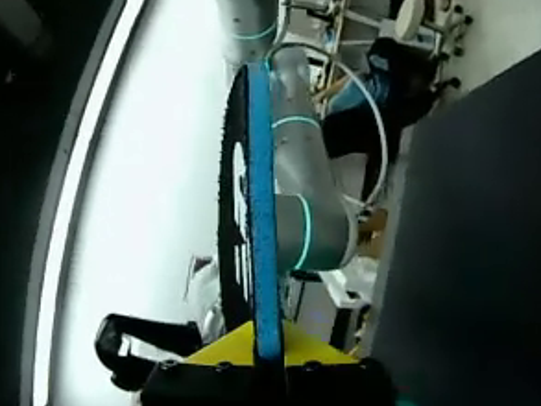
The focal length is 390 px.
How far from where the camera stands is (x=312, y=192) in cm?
51.2

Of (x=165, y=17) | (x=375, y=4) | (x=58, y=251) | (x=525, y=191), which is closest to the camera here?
(x=525, y=191)

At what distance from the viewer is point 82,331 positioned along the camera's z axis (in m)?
3.031

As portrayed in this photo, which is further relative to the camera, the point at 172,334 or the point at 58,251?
the point at 58,251

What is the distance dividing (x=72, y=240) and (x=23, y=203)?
1.854 ft

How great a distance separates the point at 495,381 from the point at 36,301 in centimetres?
310.6

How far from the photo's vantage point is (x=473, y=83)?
6.636 ft

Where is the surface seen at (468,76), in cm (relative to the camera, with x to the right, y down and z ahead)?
(122.3, -76.2, 209.8)

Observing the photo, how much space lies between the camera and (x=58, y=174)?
2.736 meters

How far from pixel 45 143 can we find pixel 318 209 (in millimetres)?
2972

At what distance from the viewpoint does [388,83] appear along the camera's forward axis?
218.1cm

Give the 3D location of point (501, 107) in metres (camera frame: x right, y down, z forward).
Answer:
(0.422, -0.167, 0.609)

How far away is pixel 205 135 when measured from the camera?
3.186m

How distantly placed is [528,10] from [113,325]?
3.000 meters

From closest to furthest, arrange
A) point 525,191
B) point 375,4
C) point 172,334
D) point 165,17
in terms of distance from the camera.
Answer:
point 525,191
point 172,334
point 375,4
point 165,17

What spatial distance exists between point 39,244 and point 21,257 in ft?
0.791

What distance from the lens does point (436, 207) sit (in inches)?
31.59

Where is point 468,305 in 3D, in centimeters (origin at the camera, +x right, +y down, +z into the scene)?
(34.2, 18.4, 60.4)

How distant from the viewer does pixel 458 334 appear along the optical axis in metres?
0.604

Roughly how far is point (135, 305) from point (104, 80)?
189.9cm

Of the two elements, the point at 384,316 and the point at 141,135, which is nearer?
the point at 384,316

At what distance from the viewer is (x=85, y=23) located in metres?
2.827

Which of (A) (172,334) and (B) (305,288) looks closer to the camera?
(A) (172,334)
